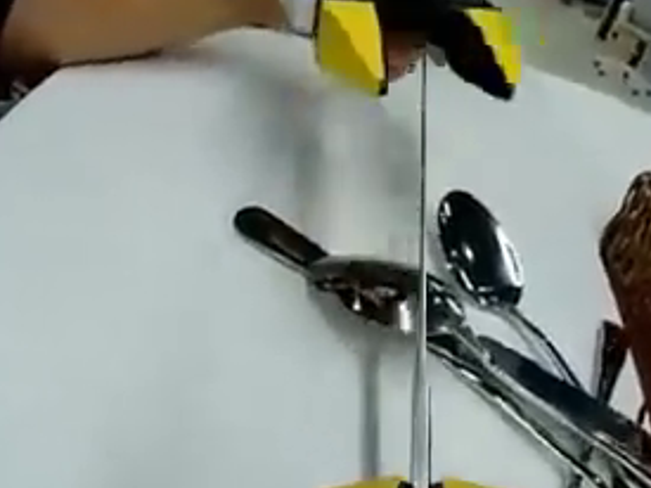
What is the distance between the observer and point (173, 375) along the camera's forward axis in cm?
17.4

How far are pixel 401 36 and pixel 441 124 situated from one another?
0.384ft

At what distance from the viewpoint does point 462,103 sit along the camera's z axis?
1.332 feet

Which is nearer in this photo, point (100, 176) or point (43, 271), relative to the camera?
point (43, 271)

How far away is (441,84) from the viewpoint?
42.5 centimetres

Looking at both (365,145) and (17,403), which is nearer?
(17,403)

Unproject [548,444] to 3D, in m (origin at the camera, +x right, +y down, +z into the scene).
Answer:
(0.084, 0.078, 0.169)

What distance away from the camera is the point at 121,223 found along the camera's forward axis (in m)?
0.22

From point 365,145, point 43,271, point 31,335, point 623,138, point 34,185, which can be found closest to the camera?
point 31,335

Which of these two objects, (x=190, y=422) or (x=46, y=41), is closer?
(x=190, y=422)

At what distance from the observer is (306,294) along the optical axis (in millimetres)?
215

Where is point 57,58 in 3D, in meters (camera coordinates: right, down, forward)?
(-0.210, -0.139, 0.326)

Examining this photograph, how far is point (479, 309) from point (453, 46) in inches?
5.14

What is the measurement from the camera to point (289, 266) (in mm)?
224

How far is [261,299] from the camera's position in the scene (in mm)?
208

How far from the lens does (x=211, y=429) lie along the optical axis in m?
0.16

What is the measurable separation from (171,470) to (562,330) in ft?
0.62

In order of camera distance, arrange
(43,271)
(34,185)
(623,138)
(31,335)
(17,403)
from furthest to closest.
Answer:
(623,138), (34,185), (43,271), (31,335), (17,403)

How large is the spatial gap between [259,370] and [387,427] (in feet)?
0.17

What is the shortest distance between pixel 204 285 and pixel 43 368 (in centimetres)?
7.7

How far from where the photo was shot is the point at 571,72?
3.19 m

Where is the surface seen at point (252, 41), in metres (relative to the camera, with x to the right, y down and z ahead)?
(-0.070, -0.177, 0.416)

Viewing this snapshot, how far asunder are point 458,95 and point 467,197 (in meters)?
0.20
